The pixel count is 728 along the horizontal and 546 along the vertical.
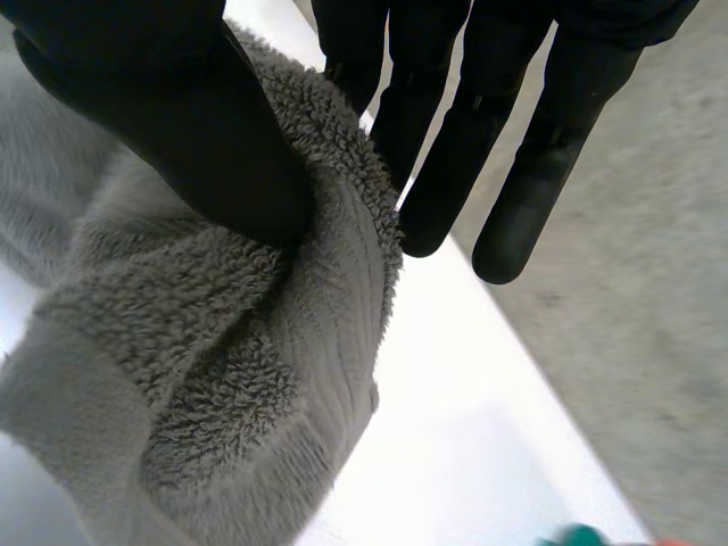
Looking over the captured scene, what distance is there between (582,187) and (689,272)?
0.166 m

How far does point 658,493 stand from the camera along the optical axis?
0.579 meters

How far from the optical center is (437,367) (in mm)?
454

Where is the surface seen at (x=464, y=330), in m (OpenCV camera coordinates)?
(0.128, 0.075, 0.550)

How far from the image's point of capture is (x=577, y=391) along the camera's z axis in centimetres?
62.8

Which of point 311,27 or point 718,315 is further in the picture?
point 311,27

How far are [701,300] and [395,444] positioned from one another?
17.52 inches

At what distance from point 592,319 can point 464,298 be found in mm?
178

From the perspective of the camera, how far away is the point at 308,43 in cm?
80.5

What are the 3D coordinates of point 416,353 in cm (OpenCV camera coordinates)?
(5.6, 8.3, 44.2)

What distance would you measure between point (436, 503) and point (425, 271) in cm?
29.2

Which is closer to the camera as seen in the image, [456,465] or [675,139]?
[456,465]

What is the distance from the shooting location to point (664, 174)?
55.3 cm

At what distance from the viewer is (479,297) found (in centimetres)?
65.2

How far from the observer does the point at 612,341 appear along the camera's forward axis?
59.9 centimetres

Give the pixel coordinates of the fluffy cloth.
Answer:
[229,377]

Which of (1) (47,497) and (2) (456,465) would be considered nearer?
(1) (47,497)

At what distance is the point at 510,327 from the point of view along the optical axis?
26.55 inches
